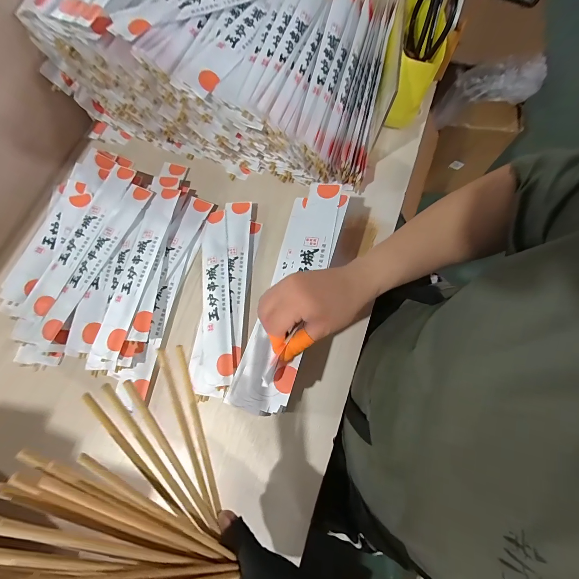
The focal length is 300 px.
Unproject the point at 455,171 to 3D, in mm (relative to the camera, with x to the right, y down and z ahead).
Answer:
(554, -390, 999)

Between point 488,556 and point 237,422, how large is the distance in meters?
0.303

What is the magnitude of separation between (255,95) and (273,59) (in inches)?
2.09

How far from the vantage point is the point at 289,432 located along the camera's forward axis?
404mm

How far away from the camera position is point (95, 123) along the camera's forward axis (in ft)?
1.795

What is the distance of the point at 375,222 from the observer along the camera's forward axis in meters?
0.486

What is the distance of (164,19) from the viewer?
424 mm

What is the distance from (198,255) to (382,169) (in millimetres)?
336

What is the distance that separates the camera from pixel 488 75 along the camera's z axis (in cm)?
72.7

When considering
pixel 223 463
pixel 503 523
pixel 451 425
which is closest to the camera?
pixel 503 523

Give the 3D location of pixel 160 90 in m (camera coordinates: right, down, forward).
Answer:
(-0.191, -0.295, 0.453)

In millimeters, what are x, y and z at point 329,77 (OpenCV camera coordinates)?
(57, -304, 435)

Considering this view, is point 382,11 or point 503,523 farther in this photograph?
point 382,11

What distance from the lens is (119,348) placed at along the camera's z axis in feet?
1.342

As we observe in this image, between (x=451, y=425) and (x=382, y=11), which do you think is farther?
(x=382, y=11)

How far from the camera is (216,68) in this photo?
42.6 centimetres

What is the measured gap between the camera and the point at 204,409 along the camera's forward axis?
1.351ft

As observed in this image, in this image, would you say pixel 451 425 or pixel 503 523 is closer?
pixel 503 523

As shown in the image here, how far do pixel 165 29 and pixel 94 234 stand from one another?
308mm

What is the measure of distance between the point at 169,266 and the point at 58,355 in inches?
8.27

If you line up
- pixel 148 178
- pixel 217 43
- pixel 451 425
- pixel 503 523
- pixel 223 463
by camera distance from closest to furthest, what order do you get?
pixel 503 523 < pixel 451 425 < pixel 223 463 < pixel 217 43 < pixel 148 178

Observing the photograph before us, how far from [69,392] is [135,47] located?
489mm

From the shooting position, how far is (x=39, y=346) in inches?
17.10
